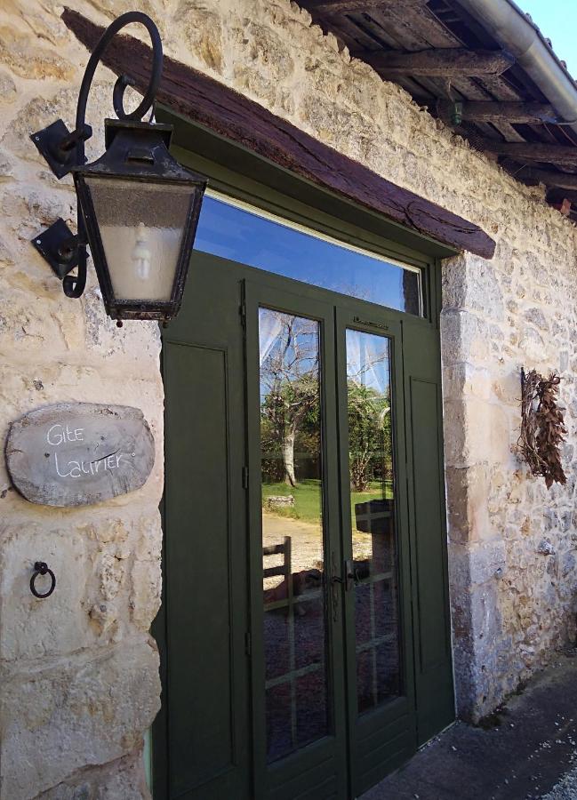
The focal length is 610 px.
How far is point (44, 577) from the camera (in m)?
1.613
